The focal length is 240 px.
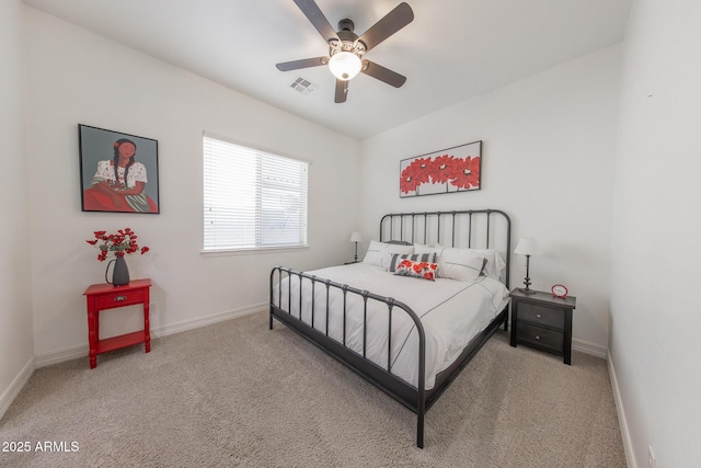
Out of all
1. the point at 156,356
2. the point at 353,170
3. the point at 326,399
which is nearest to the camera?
the point at 326,399

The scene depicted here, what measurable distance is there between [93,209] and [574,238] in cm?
454

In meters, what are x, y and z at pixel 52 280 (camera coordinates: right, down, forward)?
(-2.52, 0.39, 2.01)

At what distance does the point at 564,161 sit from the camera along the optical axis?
2412 mm

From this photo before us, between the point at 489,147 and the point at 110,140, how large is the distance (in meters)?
3.98

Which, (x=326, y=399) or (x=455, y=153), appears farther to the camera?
(x=455, y=153)

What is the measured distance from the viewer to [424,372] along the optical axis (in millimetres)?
1289

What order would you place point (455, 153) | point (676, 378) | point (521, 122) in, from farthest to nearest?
1. point (455, 153)
2. point (521, 122)
3. point (676, 378)

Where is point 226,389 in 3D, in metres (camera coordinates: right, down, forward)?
(-0.91, 1.14, 1.75)

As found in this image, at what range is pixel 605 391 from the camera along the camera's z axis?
69.1 inches

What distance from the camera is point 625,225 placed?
5.48 feet

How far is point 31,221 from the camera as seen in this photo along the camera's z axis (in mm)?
1914

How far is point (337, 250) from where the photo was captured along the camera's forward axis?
422 cm

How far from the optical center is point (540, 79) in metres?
2.55

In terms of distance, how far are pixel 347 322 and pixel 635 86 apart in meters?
2.57

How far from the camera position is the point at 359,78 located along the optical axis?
2.63m

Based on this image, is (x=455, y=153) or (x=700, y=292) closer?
(x=700, y=292)

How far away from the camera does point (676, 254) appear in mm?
854

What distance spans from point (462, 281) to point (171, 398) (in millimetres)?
2642

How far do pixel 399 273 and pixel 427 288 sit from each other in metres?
0.59

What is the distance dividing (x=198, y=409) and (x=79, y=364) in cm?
139

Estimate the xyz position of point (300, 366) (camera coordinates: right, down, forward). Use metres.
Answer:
(-0.42, 1.13, 2.02)
